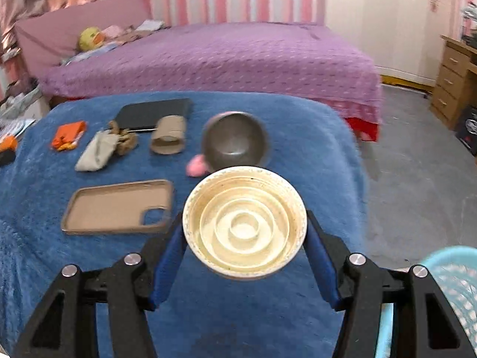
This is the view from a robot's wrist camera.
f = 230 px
the cream lid depth value: 10.6 centimetres.
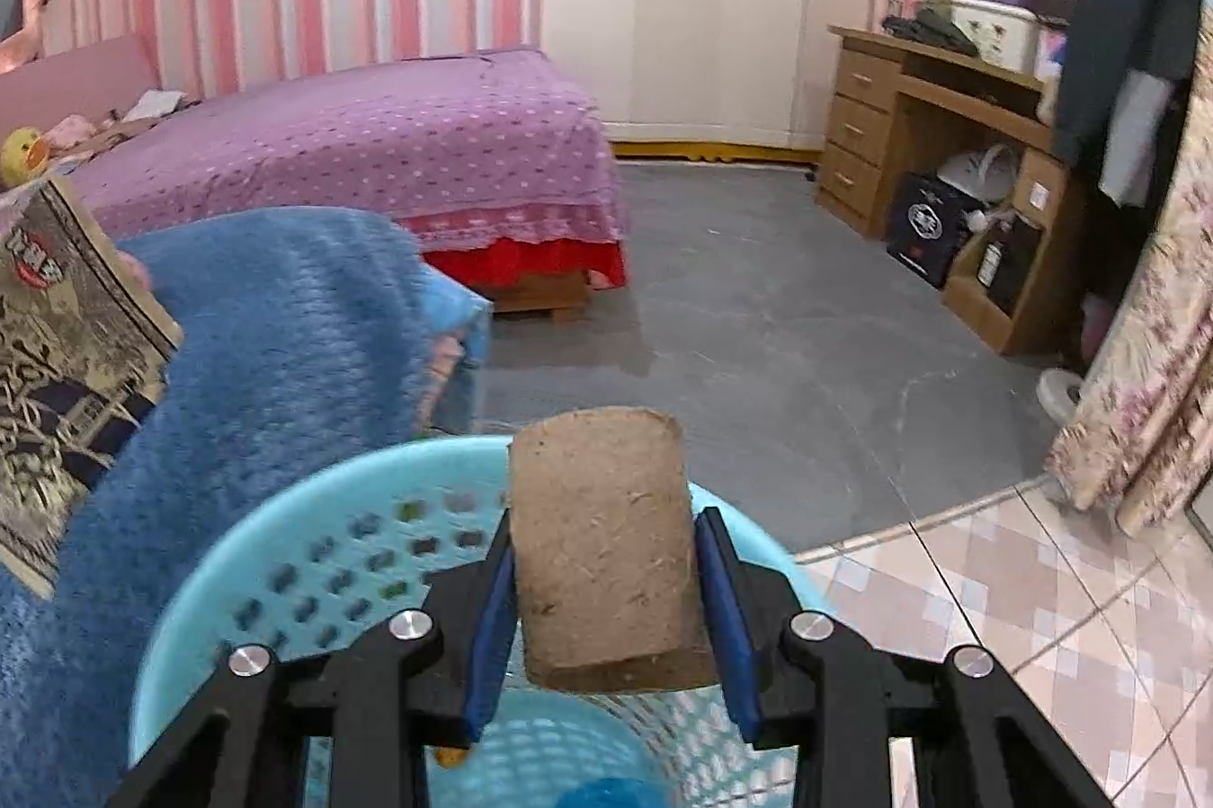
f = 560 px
the brown cardboard tube depth value: 9.9 centimetres.
